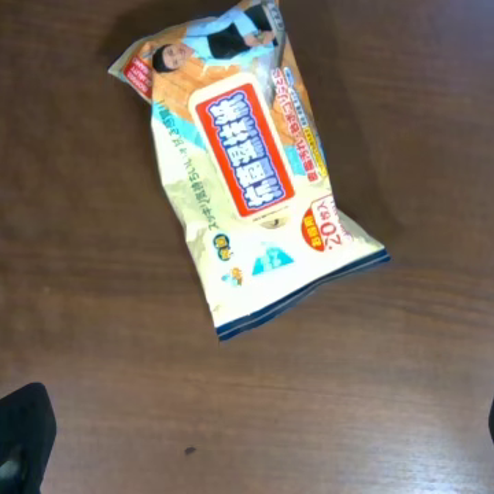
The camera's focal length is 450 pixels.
Operator: What advance is still needed to bring the fingertips level with the yellow wet-wipe pack at (272,240) (cm)? Answer in a sentence.
Robot: Measured along the approach axis, the fingertips are short of the yellow wet-wipe pack at (272,240) by 21.8 centimetres.
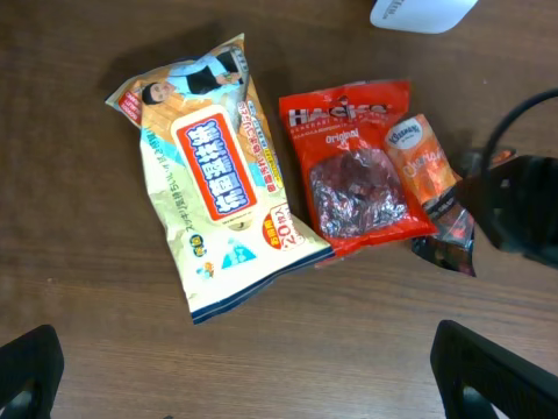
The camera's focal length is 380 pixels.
Operator: What advance is still needed to bring the fingertips level with the yellow wet-wipe pack at (240,240) (cm)? Answer in a sentence.
Robot: Measured along the approach axis, the fingertips are short of the yellow wet-wipe pack at (240,240) by 21.3 centimetres.
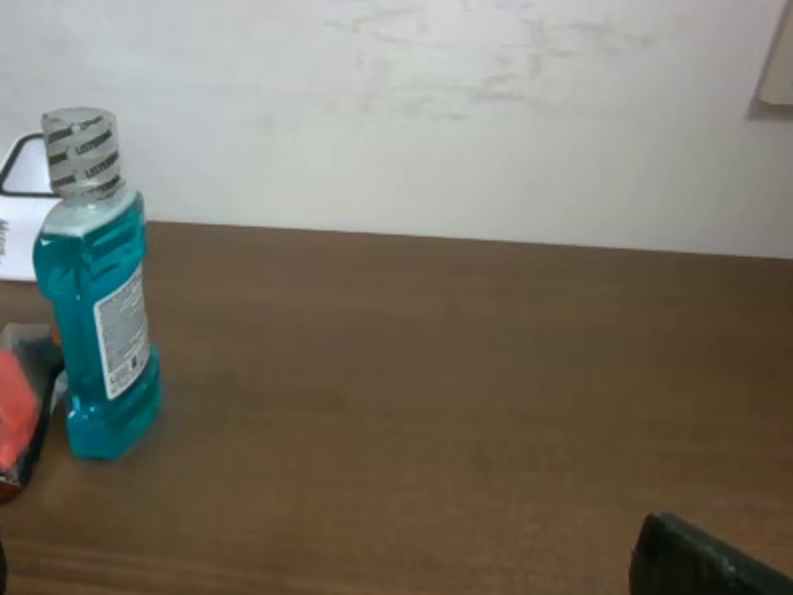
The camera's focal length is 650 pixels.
Operator: What advance is still needed to bring the fingertips level with the bottle at (91,245) (cm)? Answer in a sentence.
Robot: Measured along the approach axis, the fingertips are short of the bottle at (91,245) by 19.9 centimetres.
